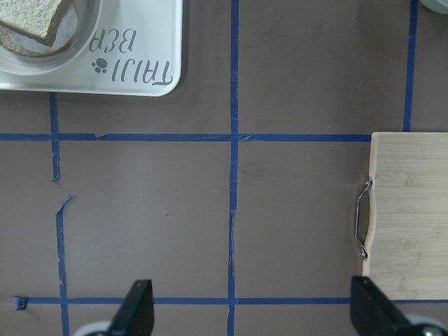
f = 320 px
Robot, how far forward along the gripper's pointing direction is the tray at (140, 28) from your fingertips? Tell me briefly.
Answer: Around 0.29 meters to go.
How far left or right should I steer the arm to line up with the tray at (140, 28)? Tell me briefly.
Answer: Best guess: 0.12 meters to the left.
up or down, tool frame, gripper line to the tray at (140, 28), how far
Tell me briefly.
Answer: I'd say 0.22 meters up.
